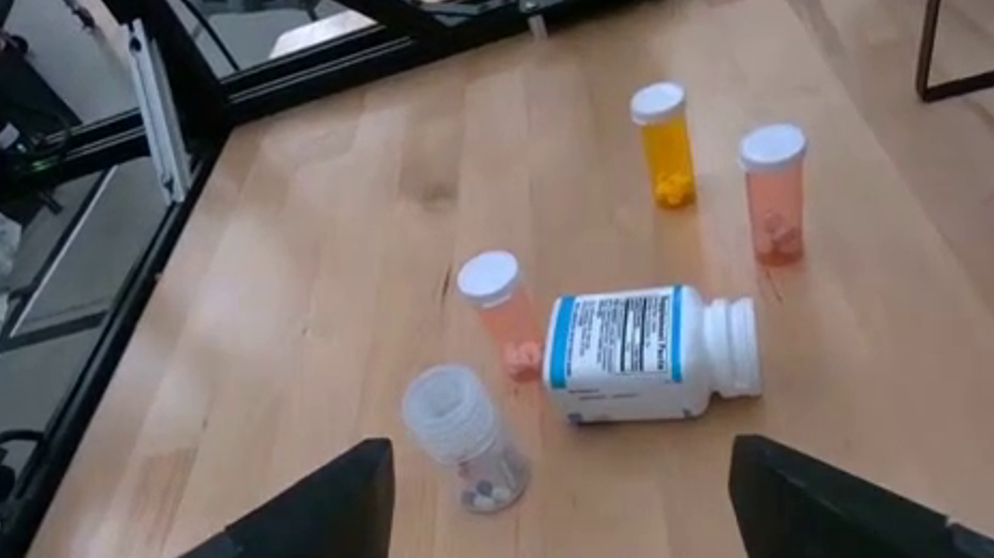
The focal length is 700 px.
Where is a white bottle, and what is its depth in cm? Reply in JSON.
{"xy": [649, 350], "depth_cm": 26.8}
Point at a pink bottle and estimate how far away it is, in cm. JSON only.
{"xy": [486, 280], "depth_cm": 29.0}
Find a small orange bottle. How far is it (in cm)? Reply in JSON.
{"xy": [658, 99], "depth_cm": 33.6}
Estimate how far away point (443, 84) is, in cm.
57.0
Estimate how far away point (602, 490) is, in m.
0.279
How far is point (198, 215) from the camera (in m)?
0.561
